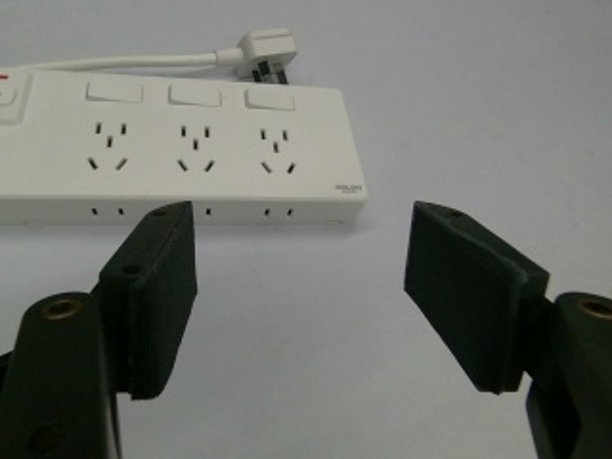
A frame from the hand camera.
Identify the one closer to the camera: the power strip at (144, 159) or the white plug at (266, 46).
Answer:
The power strip
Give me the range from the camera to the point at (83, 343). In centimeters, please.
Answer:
6.0cm
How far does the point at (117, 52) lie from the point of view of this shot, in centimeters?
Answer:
27.0cm
